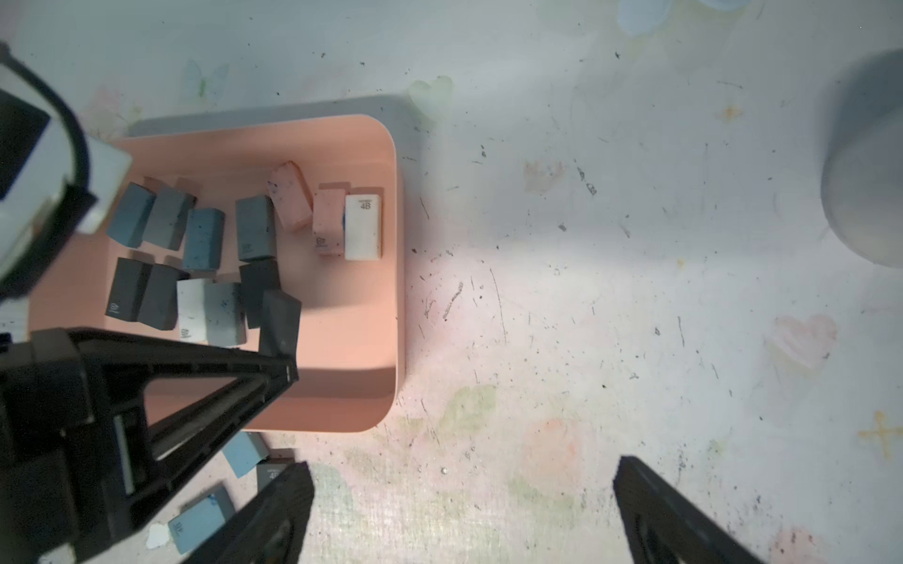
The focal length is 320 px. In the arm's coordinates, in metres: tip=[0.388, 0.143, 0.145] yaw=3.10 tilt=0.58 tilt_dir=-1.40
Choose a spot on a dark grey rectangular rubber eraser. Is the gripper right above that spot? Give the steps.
Dark grey rectangular rubber eraser: pixel (133, 271)
Going straight down, the gripper lands at: (481, 386)
Offset right in the image ~ -0.275 m
Offset up in the image ~ 0.078 m
Image right, in the arm's axes = (cos(yaw), sin(yaw)) = (cos(3.10), sin(3.10)) = (-0.999, 0.042)
Image up, in the arm's axes = (-sin(yaw), cos(yaw)) = (-0.042, -0.999)
Move = offset right * image right + offset up * image up = -0.275 * (-0.999, 0.042) + 0.078 * (-0.042, -0.999) = (0.271, -0.089) m
Target = tip + move = (0.388, 0.143) + (0.271, -0.089) = (0.659, 0.054) m
Length of the move = sqrt(0.271**2 + (-0.089)**2) = 0.285 m
Lined up (within 0.02 m)? 0.285 >= 0.02, so no
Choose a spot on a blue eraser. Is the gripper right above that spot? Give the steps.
Blue eraser: pixel (193, 527)
Going straight down, the gripper lands at: (481, 386)
Offset right in the image ~ -0.214 m
Offset up in the image ~ -0.102 m
Image right, in the arm's axes = (cos(yaw), sin(yaw)) = (cos(3.10), sin(3.10)) = (-0.999, 0.042)
Image up, in the arm's axes = (-sin(yaw), cos(yaw)) = (-0.042, -0.999)
Move = offset right * image right + offset up * image up = -0.214 * (-0.999, 0.042) + (-0.102) * (-0.042, -0.999) = (0.218, 0.093) m
Target = tip + move = (0.388, 0.143) + (0.218, 0.093) = (0.606, 0.236) m
Length of the move = sqrt(0.218**2 + 0.093**2) = 0.237 m
Lined up (within 0.02 m)? 0.237 >= 0.02, so no
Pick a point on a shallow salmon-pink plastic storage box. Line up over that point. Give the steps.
Shallow salmon-pink plastic storage box: pixel (221, 163)
Going straight down, the gripper lands at: (481, 386)
Offset right in the image ~ -0.204 m
Offset up in the image ~ 0.157 m
Image right, in the arm's axes = (cos(yaw), sin(yaw)) = (cos(3.10), sin(3.10)) = (-0.999, 0.042)
Image up, in the arm's axes = (-sin(yaw), cos(yaw)) = (-0.042, -0.999)
Move = offset right * image right + offset up * image up = -0.204 * (-0.999, 0.042) + 0.157 * (-0.042, -0.999) = (0.197, -0.165) m
Target = tip + move = (0.388, 0.143) + (0.197, -0.165) = (0.585, -0.022) m
Length of the move = sqrt(0.197**2 + (-0.165)**2) = 0.257 m
Lined up before moving (within 0.02 m)? 0.257 >= 0.02, so no
